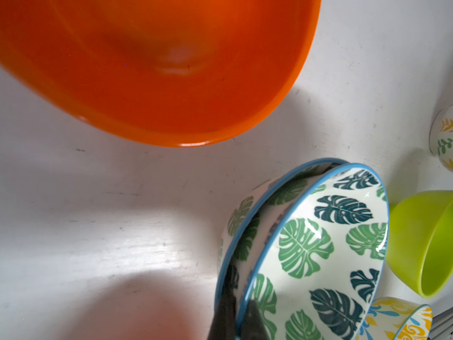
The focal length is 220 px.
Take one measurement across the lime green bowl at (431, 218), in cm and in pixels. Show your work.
Physical span: about 11.1 cm
Edges: (422, 297), (433, 190)
Span in the image = sqrt((433 - 422)^2 + (297 - 190)^2) = 108 px
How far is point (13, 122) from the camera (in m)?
0.090
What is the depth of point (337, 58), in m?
0.169
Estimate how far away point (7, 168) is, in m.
0.092
